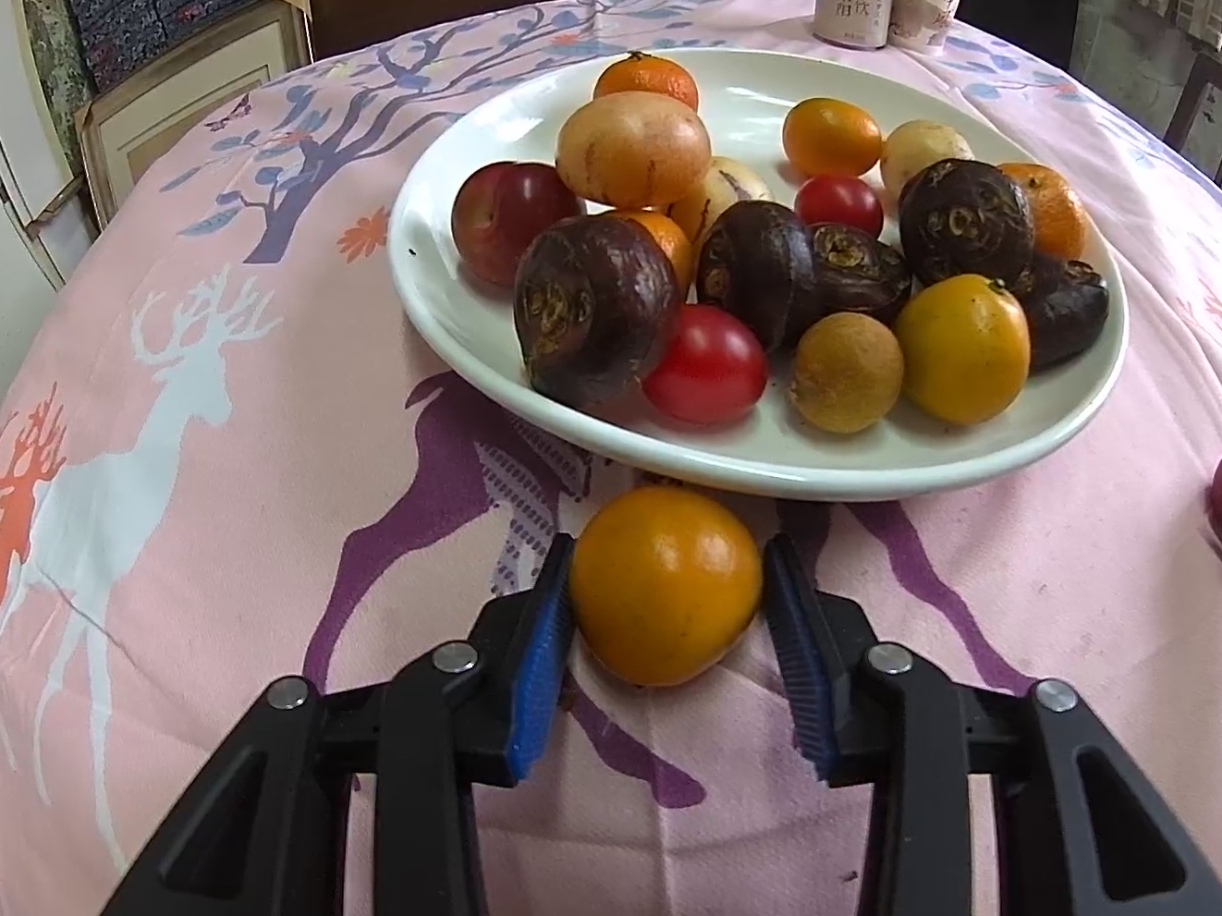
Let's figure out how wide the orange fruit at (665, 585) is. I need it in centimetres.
3.5
